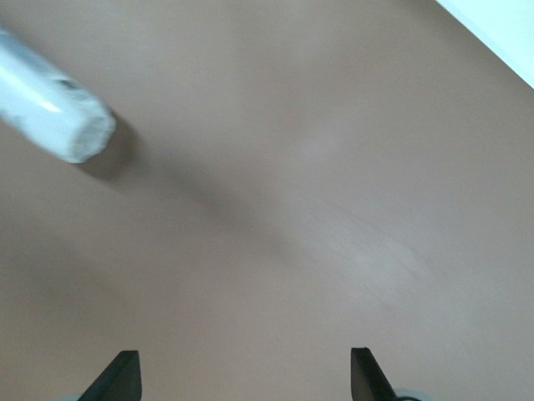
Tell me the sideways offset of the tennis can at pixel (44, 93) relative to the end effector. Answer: 18.2 centimeters to the left
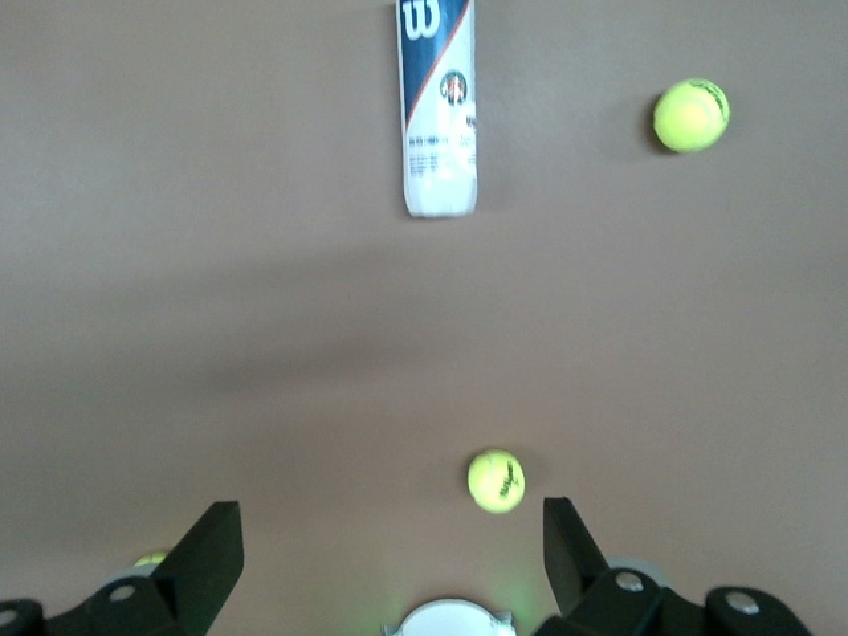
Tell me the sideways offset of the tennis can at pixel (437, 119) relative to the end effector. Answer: 2.4 centimeters to the right
